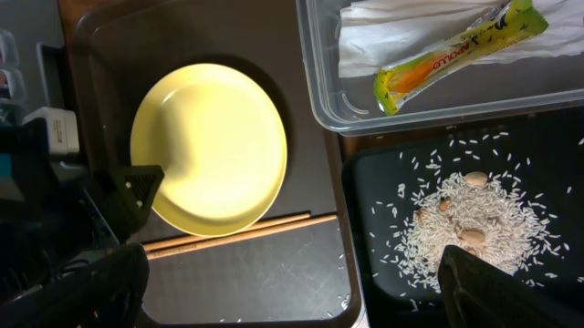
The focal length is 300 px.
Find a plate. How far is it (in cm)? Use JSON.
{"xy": [207, 128], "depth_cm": 33.0}
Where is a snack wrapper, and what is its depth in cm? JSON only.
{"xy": [517, 23], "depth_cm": 22.6}
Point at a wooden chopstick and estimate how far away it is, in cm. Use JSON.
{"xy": [248, 235], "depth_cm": 32.9}
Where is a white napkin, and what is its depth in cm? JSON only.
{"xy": [390, 27], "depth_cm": 25.7}
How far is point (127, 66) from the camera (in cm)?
34.8
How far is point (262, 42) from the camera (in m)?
0.307
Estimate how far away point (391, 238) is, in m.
0.292
